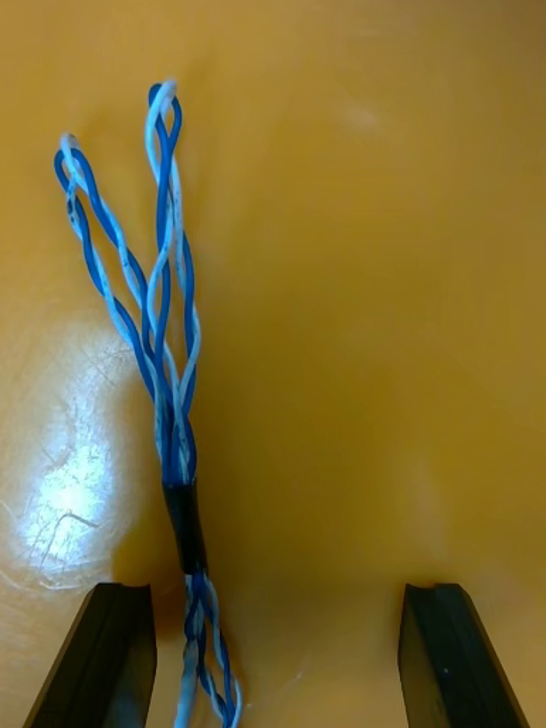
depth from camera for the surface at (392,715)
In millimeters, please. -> 111 mm
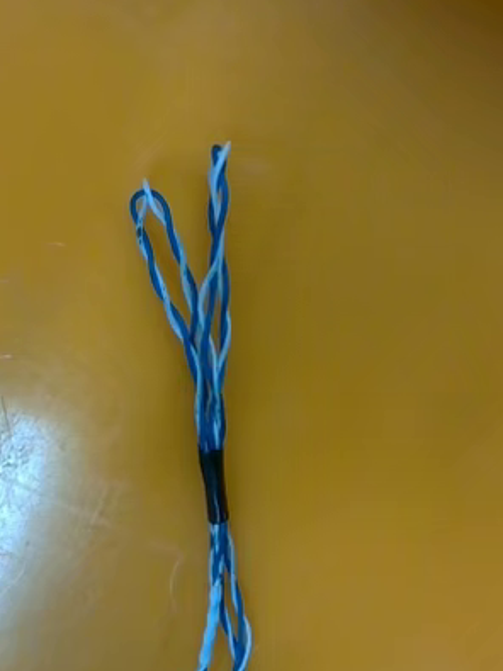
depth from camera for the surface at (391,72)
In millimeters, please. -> 133 mm
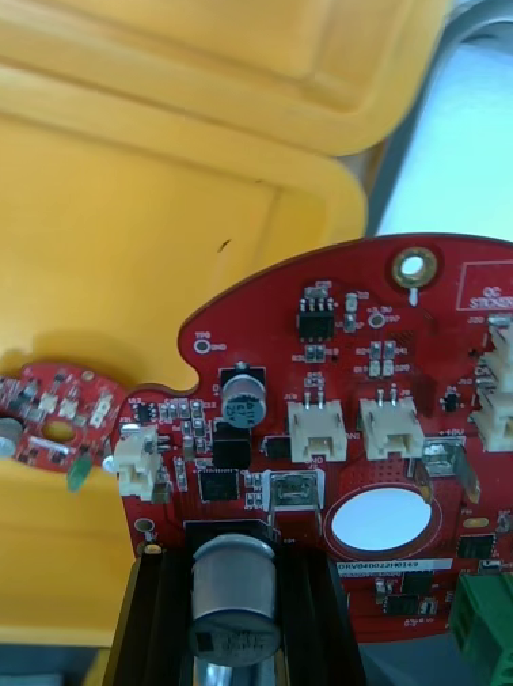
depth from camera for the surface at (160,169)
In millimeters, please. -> 247 mm
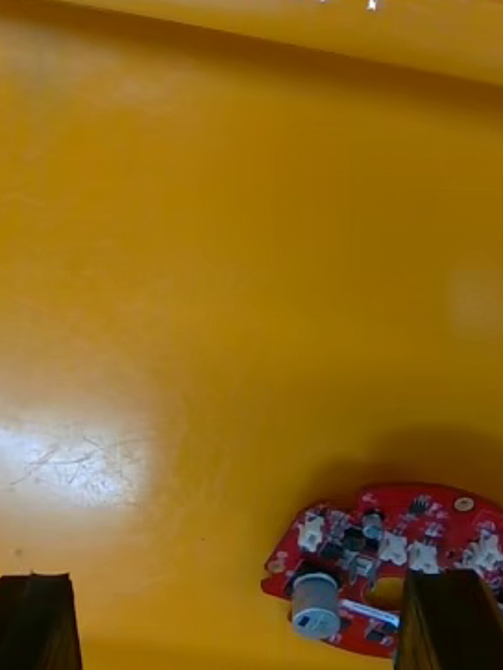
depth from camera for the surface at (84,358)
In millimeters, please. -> 233 mm
